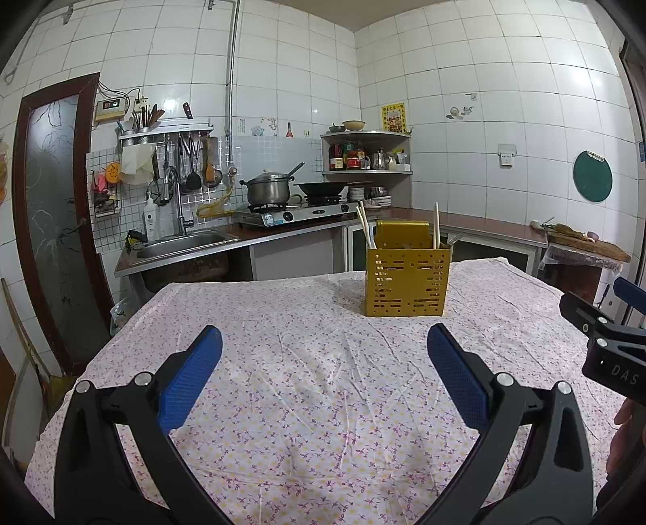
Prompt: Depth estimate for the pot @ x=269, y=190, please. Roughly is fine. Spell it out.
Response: one hundred thirty-one centimetres

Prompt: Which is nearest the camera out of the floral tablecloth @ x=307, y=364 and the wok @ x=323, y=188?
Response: the floral tablecloth

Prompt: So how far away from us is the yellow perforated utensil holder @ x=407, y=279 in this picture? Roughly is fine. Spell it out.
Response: forty-three centimetres

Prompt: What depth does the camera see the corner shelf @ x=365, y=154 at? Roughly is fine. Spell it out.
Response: two hundred eight centimetres

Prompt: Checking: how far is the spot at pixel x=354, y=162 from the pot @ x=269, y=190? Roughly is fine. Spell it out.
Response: ninety centimetres

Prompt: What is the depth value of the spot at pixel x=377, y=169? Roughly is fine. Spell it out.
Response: one hundred eighty-nine centimetres

